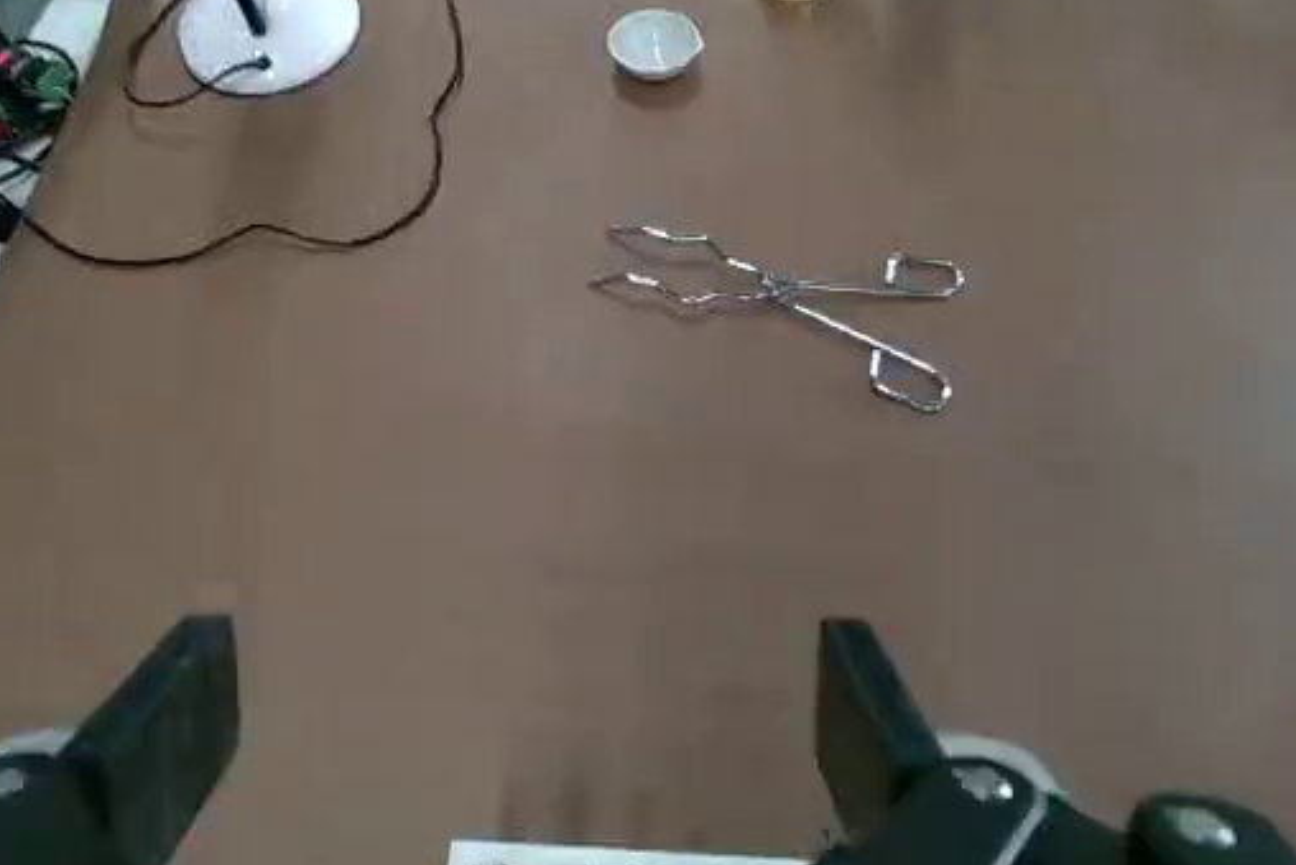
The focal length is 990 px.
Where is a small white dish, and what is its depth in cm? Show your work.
Pixel: (654, 44)
Edges: (608, 44), (702, 44)
Size in pixels = 702 − 608 = 94 px
Physical size ≈ 6.8 cm
Distance = focal length × physical size / size in pixels = 990 × 6.8 / 94 = 71.6 cm
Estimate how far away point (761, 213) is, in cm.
66.3
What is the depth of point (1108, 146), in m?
0.685
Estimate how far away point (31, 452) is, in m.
0.587
